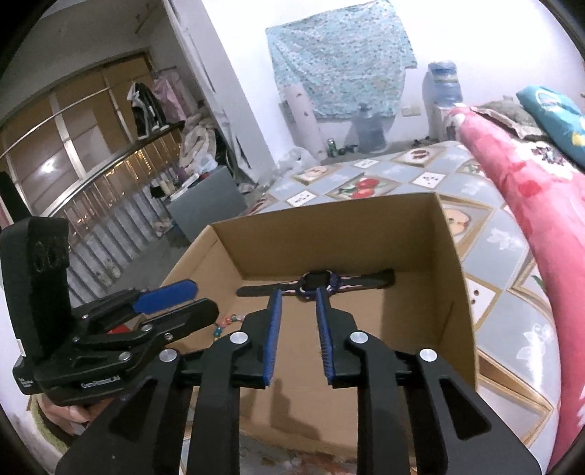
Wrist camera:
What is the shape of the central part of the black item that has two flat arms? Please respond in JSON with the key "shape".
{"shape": "round"}
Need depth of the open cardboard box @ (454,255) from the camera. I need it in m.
0.13
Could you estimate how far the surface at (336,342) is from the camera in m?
0.08
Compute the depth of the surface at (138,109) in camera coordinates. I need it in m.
1.69
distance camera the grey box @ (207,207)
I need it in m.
1.56
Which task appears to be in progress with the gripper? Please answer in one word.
Picking
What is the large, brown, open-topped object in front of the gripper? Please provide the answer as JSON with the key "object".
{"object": "cardboard box"}
